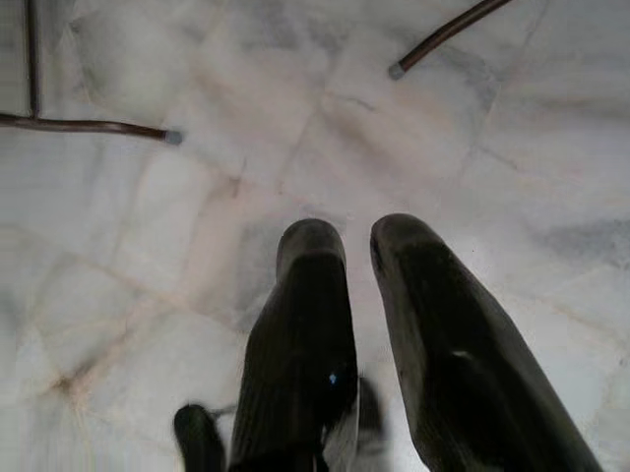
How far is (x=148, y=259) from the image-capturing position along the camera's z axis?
723 mm

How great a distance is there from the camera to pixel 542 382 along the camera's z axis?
2.42 inches

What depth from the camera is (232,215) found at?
27.62 inches

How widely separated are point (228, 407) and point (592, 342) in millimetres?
567

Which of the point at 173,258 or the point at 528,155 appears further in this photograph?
the point at 173,258

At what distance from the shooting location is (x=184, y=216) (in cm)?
72.3

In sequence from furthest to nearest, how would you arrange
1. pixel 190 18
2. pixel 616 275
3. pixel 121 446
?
pixel 190 18 > pixel 121 446 > pixel 616 275

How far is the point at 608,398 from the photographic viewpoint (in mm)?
562

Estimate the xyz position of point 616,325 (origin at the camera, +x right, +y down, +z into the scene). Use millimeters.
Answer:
(441, 134, 572)

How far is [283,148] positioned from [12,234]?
0.604 m

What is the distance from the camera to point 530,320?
592mm

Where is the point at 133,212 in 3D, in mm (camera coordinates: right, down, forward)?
(-346, -40, 753)

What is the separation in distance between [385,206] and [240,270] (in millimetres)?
269

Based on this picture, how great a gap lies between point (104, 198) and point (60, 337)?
27.4cm

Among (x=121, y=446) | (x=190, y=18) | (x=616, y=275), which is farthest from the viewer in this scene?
(x=190, y=18)

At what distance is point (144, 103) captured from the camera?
80.8 centimetres

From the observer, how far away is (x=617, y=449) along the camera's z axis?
0.552 m

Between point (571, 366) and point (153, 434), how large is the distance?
26.48 inches

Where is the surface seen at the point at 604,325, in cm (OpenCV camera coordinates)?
(42.5, 13.4, 57.4)

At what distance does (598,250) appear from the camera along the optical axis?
59.1 cm

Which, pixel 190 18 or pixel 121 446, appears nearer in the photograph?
pixel 121 446

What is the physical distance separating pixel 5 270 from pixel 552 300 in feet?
3.312

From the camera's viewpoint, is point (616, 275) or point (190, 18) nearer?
point (616, 275)
